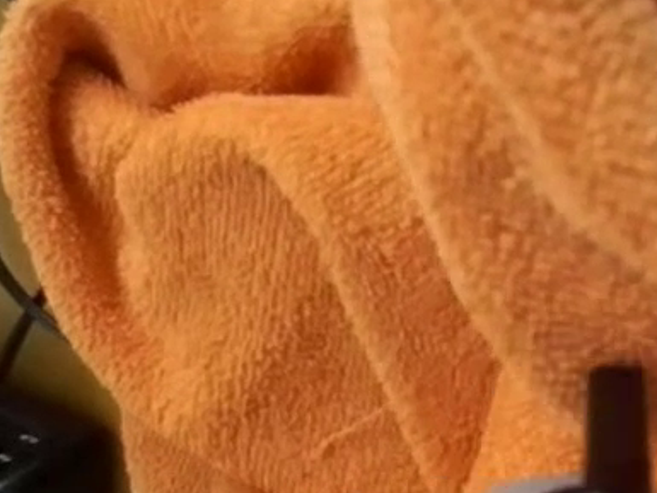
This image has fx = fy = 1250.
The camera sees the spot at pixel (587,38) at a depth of 13.4 centimeters.
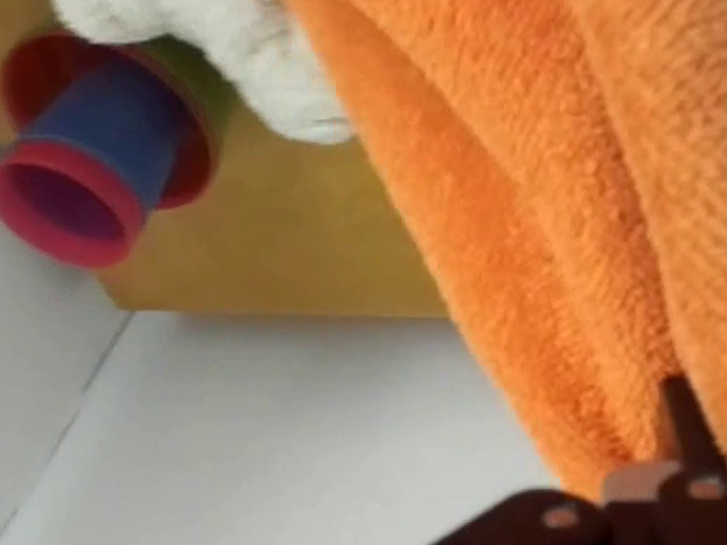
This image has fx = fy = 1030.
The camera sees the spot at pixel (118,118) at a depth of 56.5 centimeters.
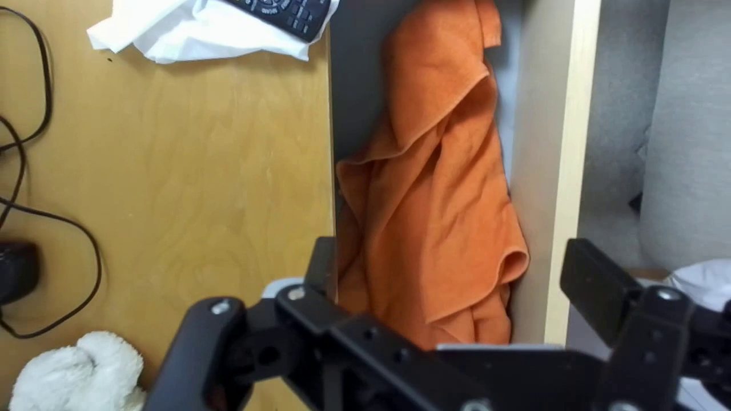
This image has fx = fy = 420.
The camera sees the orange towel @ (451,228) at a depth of 55.9 centimeters.
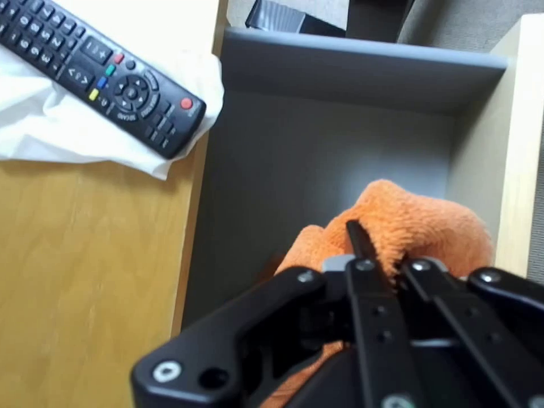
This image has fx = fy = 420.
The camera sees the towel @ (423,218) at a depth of 15.3 centimeters.
